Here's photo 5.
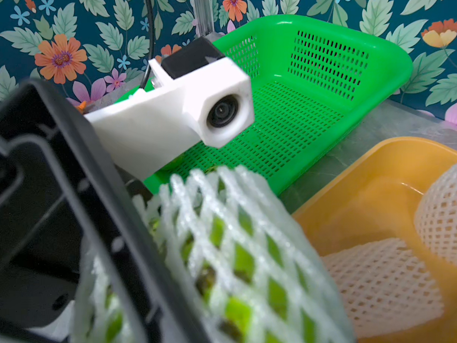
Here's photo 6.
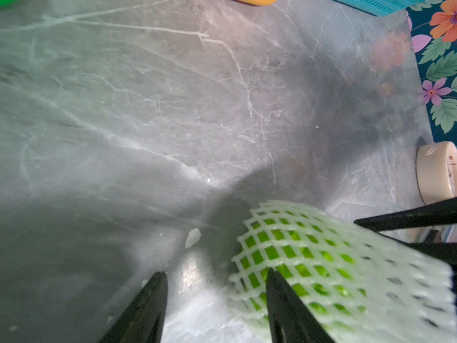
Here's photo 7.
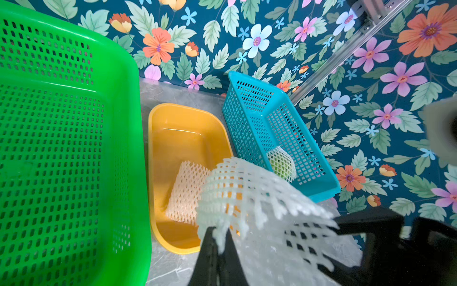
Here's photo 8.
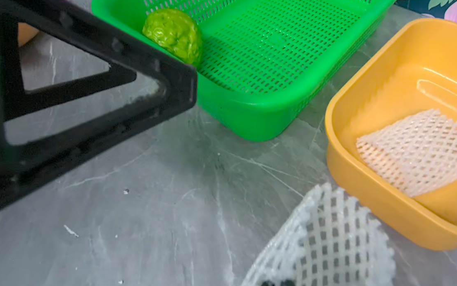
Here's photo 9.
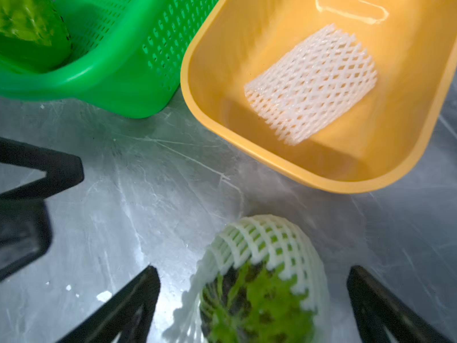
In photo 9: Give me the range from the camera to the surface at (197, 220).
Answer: ~17.8 centimeters
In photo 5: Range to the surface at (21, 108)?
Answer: ~5.6 centimeters
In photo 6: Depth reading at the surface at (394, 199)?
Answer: ~31.8 centimeters
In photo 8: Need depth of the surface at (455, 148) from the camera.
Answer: ~23.3 centimeters
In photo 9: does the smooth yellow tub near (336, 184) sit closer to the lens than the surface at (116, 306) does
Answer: no
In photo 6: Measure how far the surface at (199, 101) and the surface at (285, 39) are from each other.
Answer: ~13.1 centimeters
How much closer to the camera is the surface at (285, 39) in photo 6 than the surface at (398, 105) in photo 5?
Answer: 25.5 centimeters
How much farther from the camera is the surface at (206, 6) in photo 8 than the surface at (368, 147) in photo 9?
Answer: 26.0 centimeters
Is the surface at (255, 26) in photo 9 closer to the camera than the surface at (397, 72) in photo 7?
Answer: yes
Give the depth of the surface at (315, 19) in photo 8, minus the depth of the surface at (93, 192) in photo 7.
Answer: 18.6 centimeters
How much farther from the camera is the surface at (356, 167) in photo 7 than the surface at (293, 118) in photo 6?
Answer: 38.1 centimeters
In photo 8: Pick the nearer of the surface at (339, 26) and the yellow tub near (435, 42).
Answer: the yellow tub near (435, 42)
